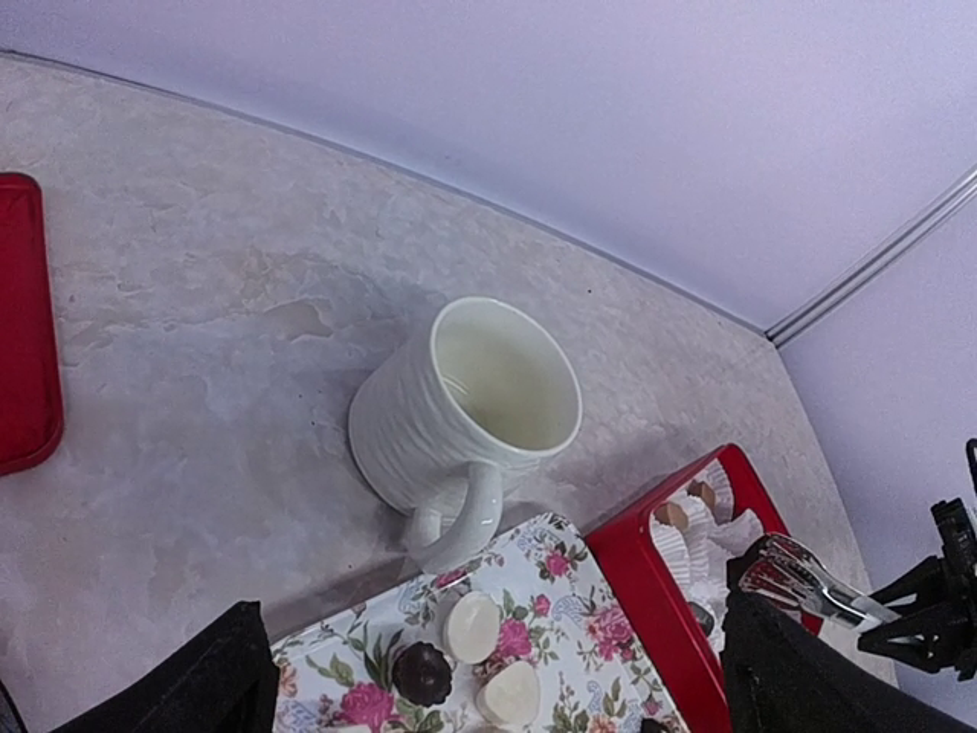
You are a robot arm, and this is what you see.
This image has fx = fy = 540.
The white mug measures 8.4 cm across.
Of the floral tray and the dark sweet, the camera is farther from the floral tray.
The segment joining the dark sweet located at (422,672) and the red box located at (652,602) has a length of 14.8 cm.
